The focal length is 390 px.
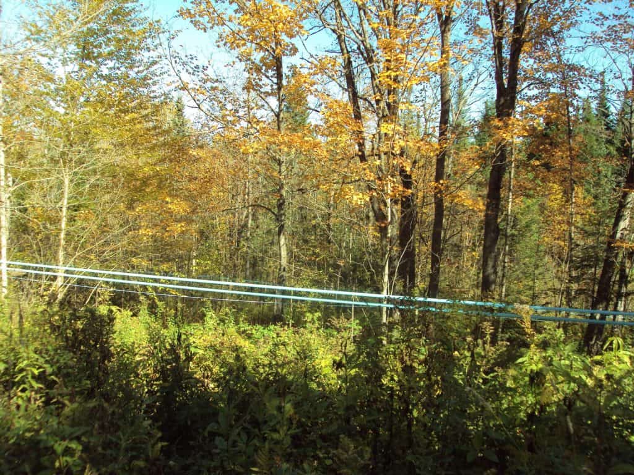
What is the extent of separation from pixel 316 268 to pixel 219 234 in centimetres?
501

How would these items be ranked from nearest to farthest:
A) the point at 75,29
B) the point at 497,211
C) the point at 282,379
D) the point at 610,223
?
1. the point at 282,379
2. the point at 75,29
3. the point at 497,211
4. the point at 610,223

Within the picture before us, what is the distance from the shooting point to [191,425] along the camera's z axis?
2.57m

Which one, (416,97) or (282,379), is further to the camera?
(416,97)

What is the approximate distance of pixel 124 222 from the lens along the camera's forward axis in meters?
10.1

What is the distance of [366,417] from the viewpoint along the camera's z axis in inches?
91.0

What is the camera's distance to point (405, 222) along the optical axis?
8.60m

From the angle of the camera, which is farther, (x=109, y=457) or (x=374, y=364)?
(x=374, y=364)

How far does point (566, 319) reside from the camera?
3742 millimetres

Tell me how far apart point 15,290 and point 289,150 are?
19.1ft

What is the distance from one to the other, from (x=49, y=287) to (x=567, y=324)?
970 cm

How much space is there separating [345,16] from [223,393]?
8824 mm

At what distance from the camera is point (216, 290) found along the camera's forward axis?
19.3 ft

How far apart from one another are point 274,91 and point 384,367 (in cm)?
941

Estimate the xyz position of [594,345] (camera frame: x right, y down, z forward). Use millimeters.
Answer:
(4697, 1832, 6605)

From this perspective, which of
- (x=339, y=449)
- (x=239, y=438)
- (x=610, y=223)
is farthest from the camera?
(x=610, y=223)

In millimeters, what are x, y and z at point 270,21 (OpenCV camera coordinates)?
(-1031, -4838, 8711)

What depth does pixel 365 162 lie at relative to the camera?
22.9ft

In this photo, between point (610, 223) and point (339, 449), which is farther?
point (610, 223)

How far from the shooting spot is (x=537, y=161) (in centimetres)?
1170

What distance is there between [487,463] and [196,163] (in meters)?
11.3

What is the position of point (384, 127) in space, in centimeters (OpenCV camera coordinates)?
(112, -184, 648)

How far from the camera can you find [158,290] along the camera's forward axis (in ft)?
33.5
